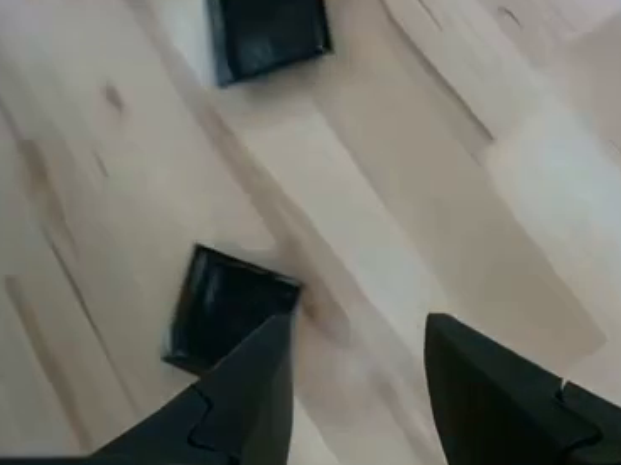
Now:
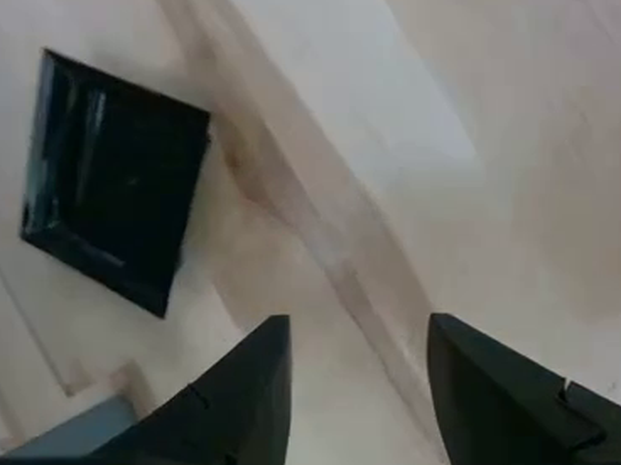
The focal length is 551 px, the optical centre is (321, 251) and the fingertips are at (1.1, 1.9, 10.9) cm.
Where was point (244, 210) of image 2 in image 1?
[317, 342]
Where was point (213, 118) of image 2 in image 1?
[301, 287]
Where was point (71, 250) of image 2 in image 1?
[195, 367]
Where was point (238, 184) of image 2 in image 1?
[314, 327]
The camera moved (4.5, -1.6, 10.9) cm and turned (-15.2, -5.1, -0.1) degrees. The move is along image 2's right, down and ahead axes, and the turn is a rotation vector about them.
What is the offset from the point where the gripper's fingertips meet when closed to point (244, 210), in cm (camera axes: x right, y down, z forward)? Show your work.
Match in image 1: (317, 342)
Lens distortion: small
Corrected for the turn = (317, 342) rotated by (15.2, 5.1, 0.1) degrees = (366, 195)
Parallax in x = 366 - 244 = 122 px
Pixels from centre = 366 - 321 = 45 px
Depth = (focal length * move right - pixels from centre * move ahead) / parallax = (551 * 4.5 - 45 * 10.9) / 122 = (2479.5 - 490.5) / 122 = 1989 / 122 = 16.3 cm
Right of the camera = (x - centre x) * depth / focal length = (244 - 321) * 16.3 / 551 = -2.3 cm
Down from the camera = (y - centre y) * depth / focal length = (210 - 251) * 16.3 / 551 = -1.2 cm
Offset = (right, down, depth) - fingertips = (-2.3, -1.2, 16.3) - (1.1, 1.9, 10.9) = (-3.4, -3.1, 5.4) cm
Is that point where the fingertips would close? no
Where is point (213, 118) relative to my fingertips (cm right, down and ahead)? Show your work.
Match in image 1: (301, 287)
Lens distortion: small
Corrected for the turn = (301, 287) rotated by (15.2, 5.1, 0.1) degrees = (351, 139)
Parallax in x = 351 - 213 = 138 px
Pixels from centre = 351 - 321 = 30 px
Depth = (focal length * move right - pixels from centre * move ahead) / parallax = (551 * 4.5 - 30 * 10.9) / 138 = (2479.5 - 327) / 138 = 2152.5 / 138 = 15.6 cm
Right of the camera = (x - centre x) * depth / focal length = (213 - 321) * 15.6 / 551 = -3.1 cm
Down from the camera = (y - centre y) * depth / focal length = (118 - 251) * 15.6 / 551 = -3.8 cm
Offset = (right, down, depth) - fingertips = (-3.1, -3.8, 15.6) - (1.1, 1.9, 10.9) = (-4.2, -5.7, 4.7) cm
Is that point where the fingertips would close? no
